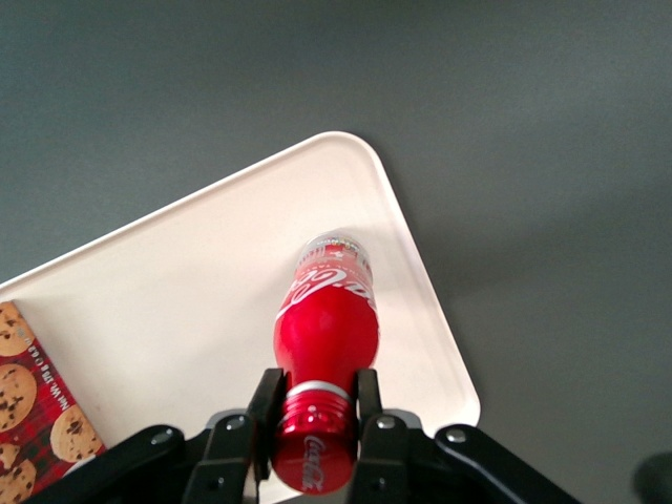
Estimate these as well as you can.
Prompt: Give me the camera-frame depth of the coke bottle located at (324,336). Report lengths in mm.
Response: 156

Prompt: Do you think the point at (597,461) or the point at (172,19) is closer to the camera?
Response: point at (172,19)

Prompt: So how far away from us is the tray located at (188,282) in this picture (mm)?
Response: 308

